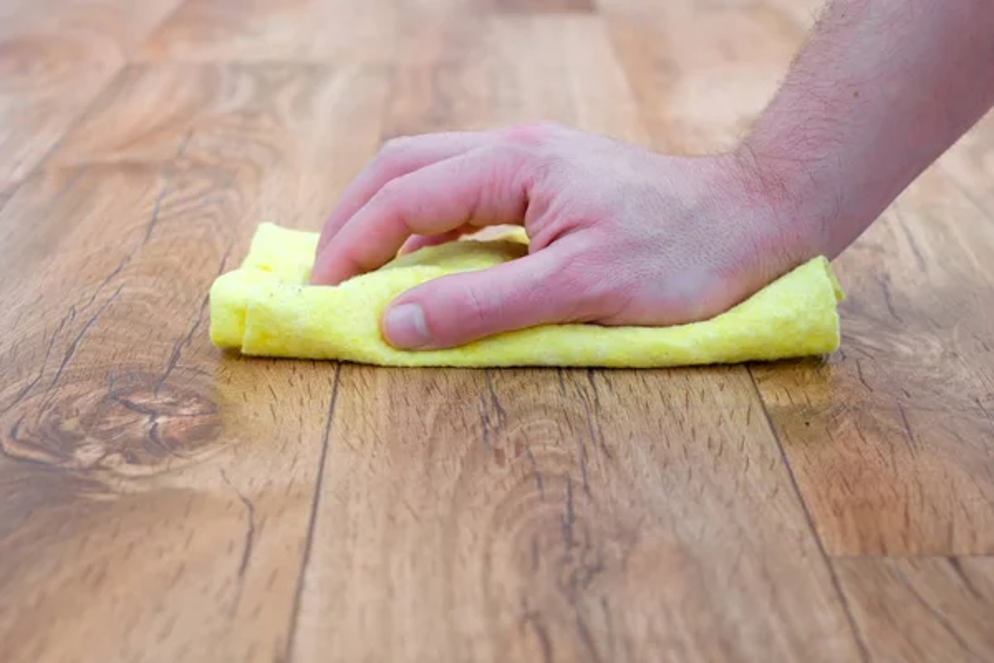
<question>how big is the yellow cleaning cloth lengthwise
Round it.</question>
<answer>22 centimetres</answer>
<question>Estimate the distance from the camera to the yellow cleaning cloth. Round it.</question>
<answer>62 centimetres</answer>
